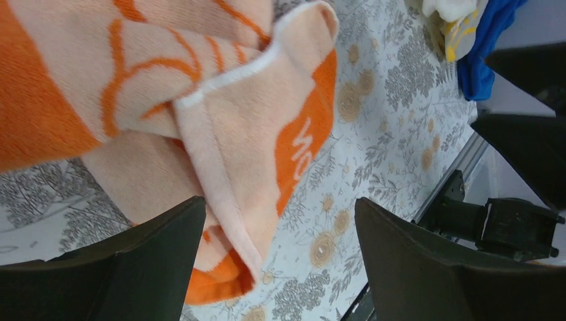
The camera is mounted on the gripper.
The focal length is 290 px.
How far sideways must you move the gripper to be aligned with the orange towel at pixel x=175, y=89?
(A) 1.7 inches to the right (B) 1.7 inches to the left

B

How far off is the orange towel from whoever took this picture?
(A) 6.8 inches (B) 4.8 inches (C) 9.6 inches

B

